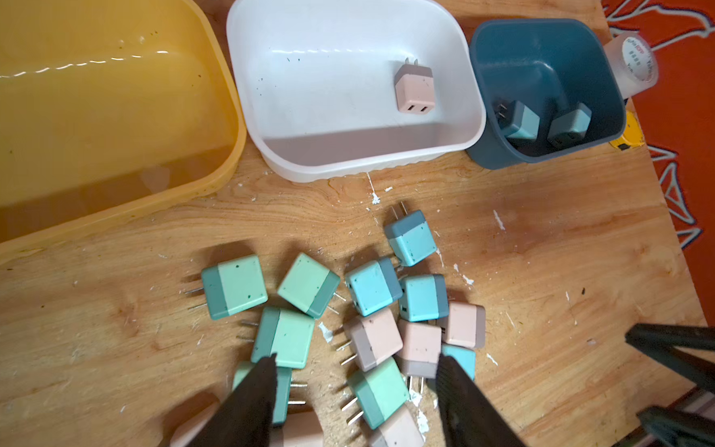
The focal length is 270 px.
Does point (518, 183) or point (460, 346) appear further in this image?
point (518, 183)

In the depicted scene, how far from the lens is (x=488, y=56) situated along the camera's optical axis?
376 millimetres

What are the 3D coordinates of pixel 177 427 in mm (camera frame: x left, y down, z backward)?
(146, 154, -222)

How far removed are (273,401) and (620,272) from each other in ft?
1.753

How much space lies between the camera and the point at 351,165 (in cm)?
22.8

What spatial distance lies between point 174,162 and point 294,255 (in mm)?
135

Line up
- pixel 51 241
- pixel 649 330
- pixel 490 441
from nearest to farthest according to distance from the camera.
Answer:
pixel 490 441
pixel 51 241
pixel 649 330

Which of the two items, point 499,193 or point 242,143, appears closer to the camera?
point 242,143

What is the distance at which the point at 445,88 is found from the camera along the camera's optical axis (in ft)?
1.082

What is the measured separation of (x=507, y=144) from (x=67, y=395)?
43.5cm

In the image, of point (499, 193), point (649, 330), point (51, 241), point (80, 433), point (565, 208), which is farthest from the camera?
point (565, 208)

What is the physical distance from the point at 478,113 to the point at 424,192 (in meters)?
0.098

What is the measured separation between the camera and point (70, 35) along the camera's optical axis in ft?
0.691

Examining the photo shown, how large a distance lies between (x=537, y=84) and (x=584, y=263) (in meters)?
0.261

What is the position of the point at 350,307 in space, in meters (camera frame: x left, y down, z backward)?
(0.007, 0.080, -0.280)

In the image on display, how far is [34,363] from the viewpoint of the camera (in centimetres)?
20.0

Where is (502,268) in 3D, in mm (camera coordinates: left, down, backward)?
(-183, 53, -348)

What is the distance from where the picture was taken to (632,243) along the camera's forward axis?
1.435ft

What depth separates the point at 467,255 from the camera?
1.098 ft

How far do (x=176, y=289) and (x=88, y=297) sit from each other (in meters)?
0.062

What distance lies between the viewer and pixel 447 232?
331 mm

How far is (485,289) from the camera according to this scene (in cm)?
33.6
